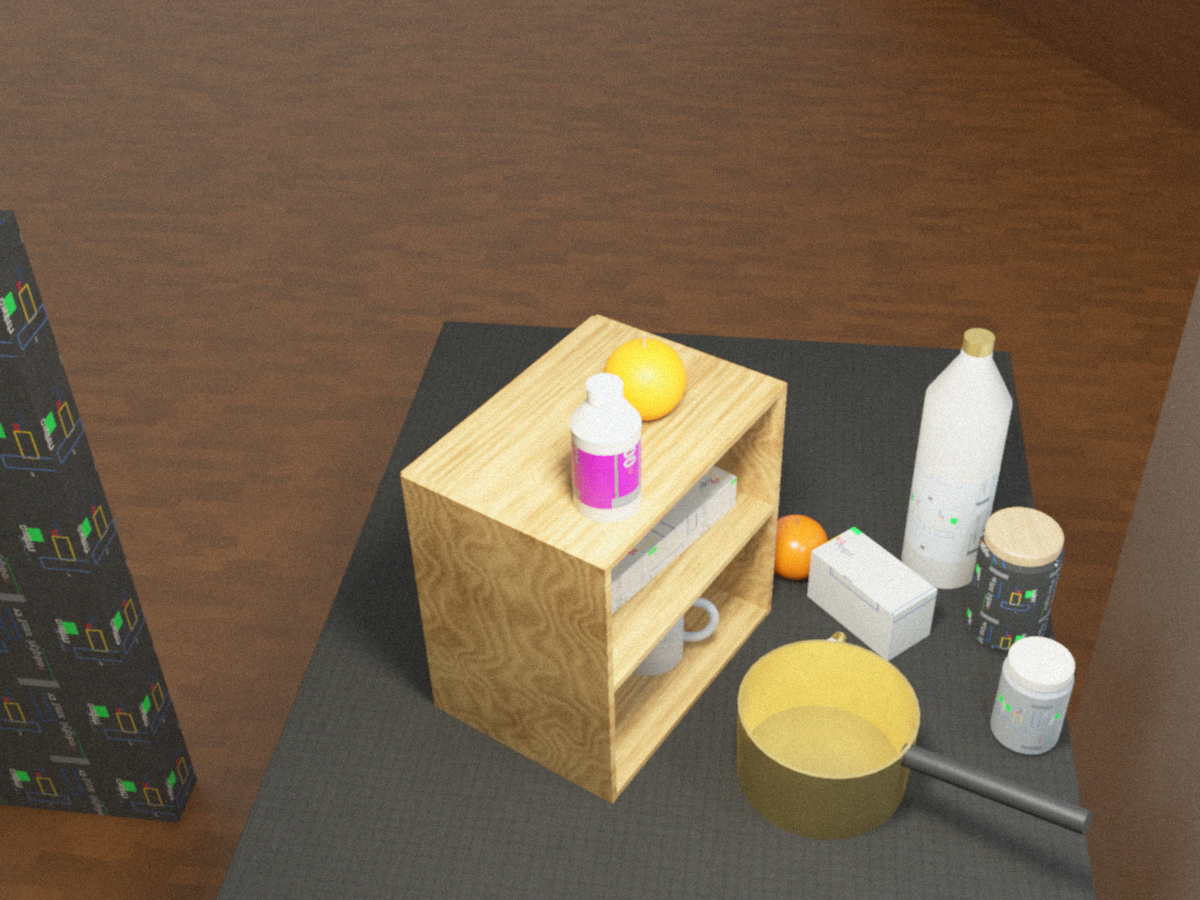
Prompt: What depth would a depth sensor at the camera report for the jar @ (1014, 577) (m)?
Response: 1.43 m

Prompt: When you look at this photo, can you tell me which of the two, the bottle @ (606, 452) or the box @ (871, 593), is positioned farther away from the camera that took it?
Response: The box

Prompt: How far from the camera would you say the pot @ (849, 733) is (m)?
Response: 1.42 m

Prompt: Is the spot at pixel (626, 600) set back farther from the camera than the spot at pixel (1112, 18)? (Y/N)
Response: N

Prompt: Along the viewing direction, how far away is the spot at pixel (908, 619) (m)?
Response: 1.48 m

